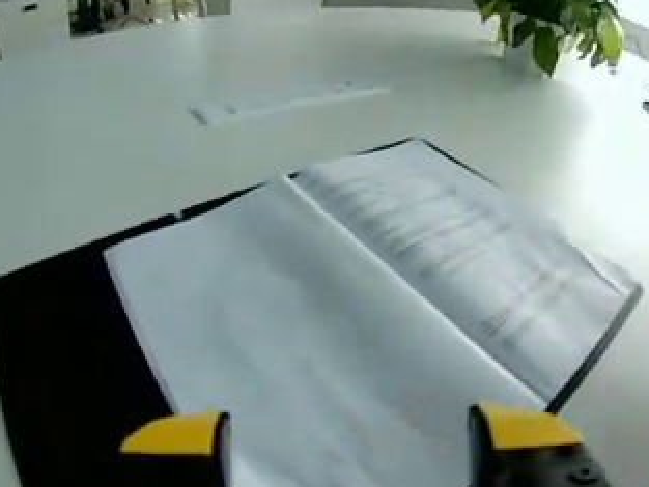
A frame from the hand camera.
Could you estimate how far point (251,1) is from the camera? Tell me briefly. I'd say 2.574 metres.
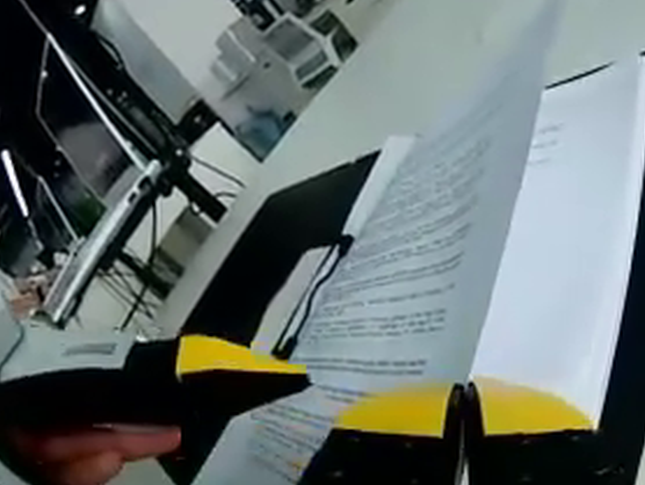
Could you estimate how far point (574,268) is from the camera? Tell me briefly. I'd say 0.166 metres.
